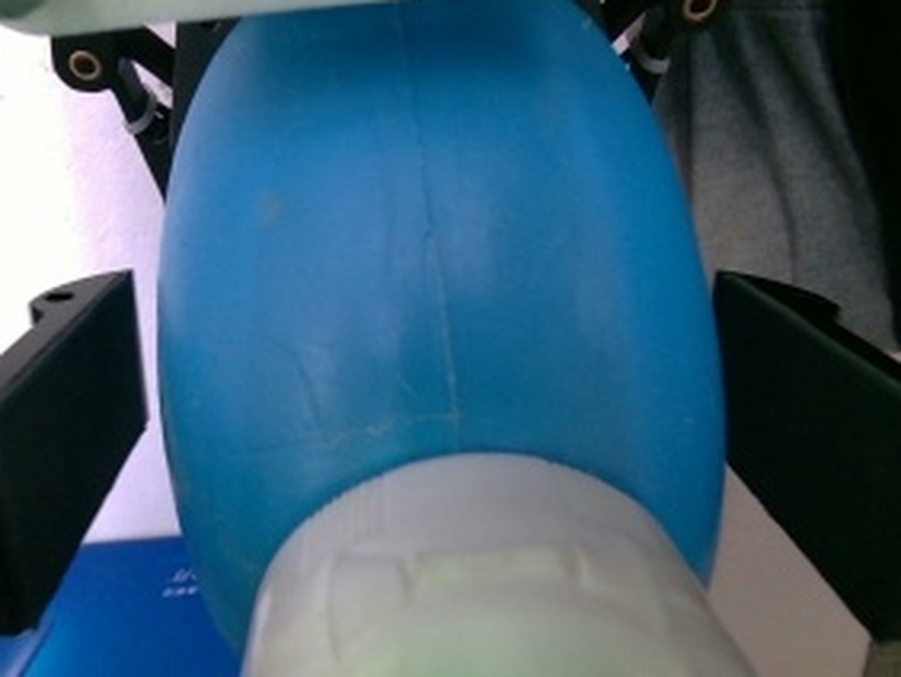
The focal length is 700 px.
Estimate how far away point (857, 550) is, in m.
0.08
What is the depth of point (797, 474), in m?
0.09
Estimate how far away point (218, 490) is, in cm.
7.2
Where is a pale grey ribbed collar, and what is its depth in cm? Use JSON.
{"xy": [477, 582], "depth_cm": 5.4}
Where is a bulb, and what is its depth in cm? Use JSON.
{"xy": [432, 295], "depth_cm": 6.9}
